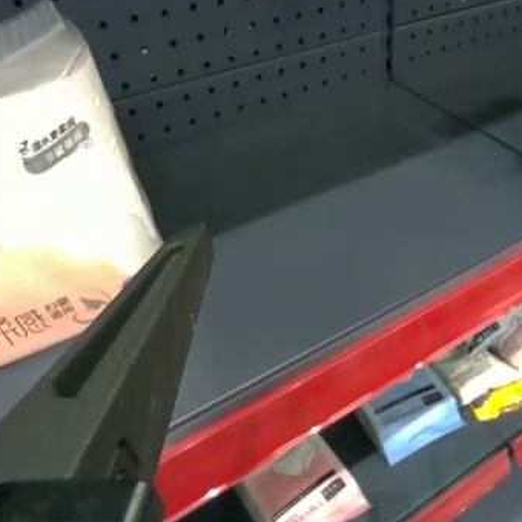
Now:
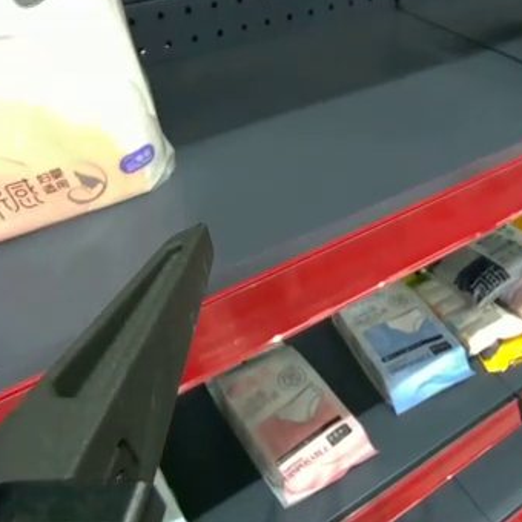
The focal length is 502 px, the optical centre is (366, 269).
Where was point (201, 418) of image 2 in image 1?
hidden
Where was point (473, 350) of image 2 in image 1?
[465, 400]
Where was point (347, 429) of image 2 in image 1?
[341, 483]
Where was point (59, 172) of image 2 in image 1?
[65, 300]
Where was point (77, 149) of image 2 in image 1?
[83, 279]
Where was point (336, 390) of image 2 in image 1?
[331, 444]
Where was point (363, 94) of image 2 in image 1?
[354, 186]
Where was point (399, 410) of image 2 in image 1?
[392, 462]
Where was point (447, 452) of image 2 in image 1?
[440, 503]
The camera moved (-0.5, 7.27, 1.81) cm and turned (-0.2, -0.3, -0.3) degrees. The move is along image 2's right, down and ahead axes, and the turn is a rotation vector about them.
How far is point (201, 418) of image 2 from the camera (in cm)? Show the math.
Same point in image 1: hidden, so can't triangulate
Depth ≈ 67.8 cm
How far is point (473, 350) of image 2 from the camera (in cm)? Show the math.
Same point in image 1: (465, 400)
Lens distortion: small
Without the rotation = (465, 400) rotated by (0.2, 0.3, 0.3) degrees = (467, 399)
Disparity in y = 399 - 350 = 49 px
Pixels from centre = 399 - 269 = 130 px
Depth = (focal length × move down - pixels from centre × move ahead) / disparity = (502 × 7.27 - 130 × 1.81) / 49 = (3649.54 - 235.3) / 49 = 3414.24 / 49 = 69.7 cm
